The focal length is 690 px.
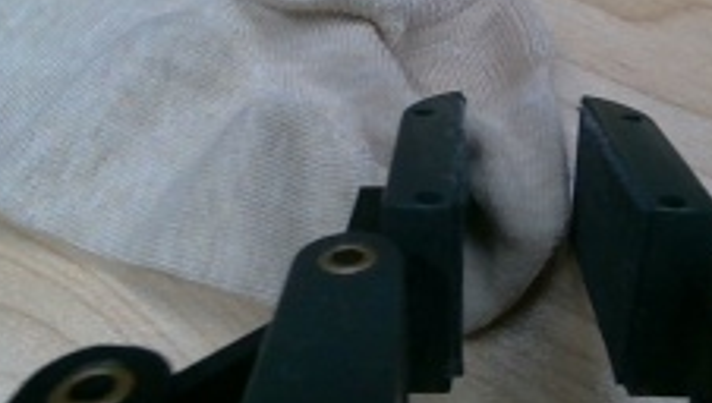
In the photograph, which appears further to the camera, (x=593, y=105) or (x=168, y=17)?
(x=168, y=17)

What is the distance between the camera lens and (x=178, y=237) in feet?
0.327

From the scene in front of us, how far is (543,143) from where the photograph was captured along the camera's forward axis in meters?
0.096

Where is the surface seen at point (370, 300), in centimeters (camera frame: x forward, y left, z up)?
(6.3, -0.2, -0.9)

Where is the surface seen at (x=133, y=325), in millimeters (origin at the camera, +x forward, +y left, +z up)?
(113, 33, -18)

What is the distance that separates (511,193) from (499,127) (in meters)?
0.011

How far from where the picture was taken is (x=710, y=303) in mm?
66

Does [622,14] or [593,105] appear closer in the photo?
[593,105]

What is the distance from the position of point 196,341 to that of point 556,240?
51 millimetres

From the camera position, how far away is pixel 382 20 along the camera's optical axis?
11.0 centimetres

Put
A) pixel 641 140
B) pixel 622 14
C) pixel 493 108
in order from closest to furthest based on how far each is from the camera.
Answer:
pixel 641 140 < pixel 493 108 < pixel 622 14

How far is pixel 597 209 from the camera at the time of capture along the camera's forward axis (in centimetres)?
8.4

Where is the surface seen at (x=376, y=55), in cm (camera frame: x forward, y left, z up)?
(10.8, -0.3, 2.3)

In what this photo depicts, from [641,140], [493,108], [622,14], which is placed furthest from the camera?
[622,14]

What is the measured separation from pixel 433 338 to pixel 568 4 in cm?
8.1

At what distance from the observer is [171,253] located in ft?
0.328

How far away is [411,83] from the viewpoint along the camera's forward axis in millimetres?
108

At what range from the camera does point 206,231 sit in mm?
99

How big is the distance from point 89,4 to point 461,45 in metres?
0.066

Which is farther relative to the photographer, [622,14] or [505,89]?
[622,14]

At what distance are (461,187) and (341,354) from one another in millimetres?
29

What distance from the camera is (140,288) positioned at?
0.365ft
